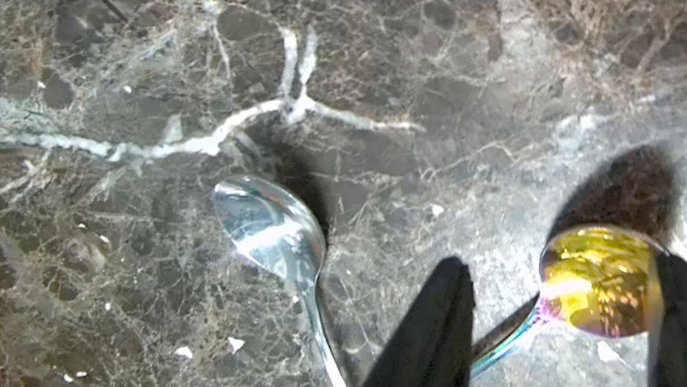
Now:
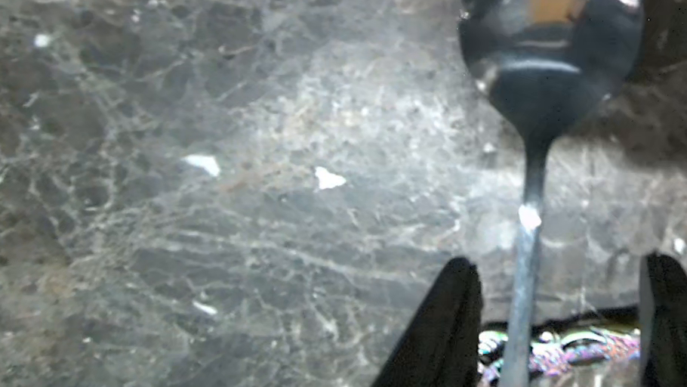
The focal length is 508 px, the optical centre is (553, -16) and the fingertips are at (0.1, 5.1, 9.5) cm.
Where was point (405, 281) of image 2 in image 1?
out of view
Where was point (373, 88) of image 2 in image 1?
[233, 282]
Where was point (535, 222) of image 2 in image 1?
[335, 340]
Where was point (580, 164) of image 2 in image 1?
[341, 293]
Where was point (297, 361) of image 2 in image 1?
out of view
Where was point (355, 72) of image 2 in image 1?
[223, 276]
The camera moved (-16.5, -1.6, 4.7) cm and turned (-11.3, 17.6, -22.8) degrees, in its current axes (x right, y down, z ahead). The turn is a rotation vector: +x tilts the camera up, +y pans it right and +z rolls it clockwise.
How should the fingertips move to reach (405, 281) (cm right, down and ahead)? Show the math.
In image 1: out of view, so can't triangulate
Estimated depth ≈ 12.4 cm
Right of the camera ≈ -3.6 cm
Down from the camera ≈ 6.8 cm
From the fingertips = (right, down, depth) - fingertips = (-3.6, 6.8, 12.4) - (0.1, 5.1, 9.5) = (-3.7, 1.7, 2.9) cm
Would closing now pinch that exact spot? no
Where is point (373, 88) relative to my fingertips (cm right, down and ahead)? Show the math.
In image 1: (233, 282)
Lens distortion: small
With the camera's turn undone = (233, 282) rotated by (11.3, -17.6, 22.8) degrees = (-110, 24)
Parallax in x = -110 - 373 = -483 px
Pixels from centre = -110 - 553 = -663 px
Depth = (focal length * move right - pixels from centre * move ahead) / parallax = (508 * (-16.5) - (-663) * 4.7) / (-483) = (-8382 - (-3116.1)) / (-483) = -5265.9 / (-483) = 10.9 cm
Right of the camera = (x - centre x) * depth / focal length = (373 - 553) * 10.9 / 508 = -3.9 cm
Down from the camera = (y - centre y) * depth / focal length = (88 - (-16)) * 10.9 / 508 = 2.2 cm
From the fingertips = (right, down, depth) - fingertips = (-3.9, 2.2, 10.9) - (0.1, 5.1, 9.5) = (-4.0, -2.9, 1.4) cm
Would closing now pinch that exact spot? no
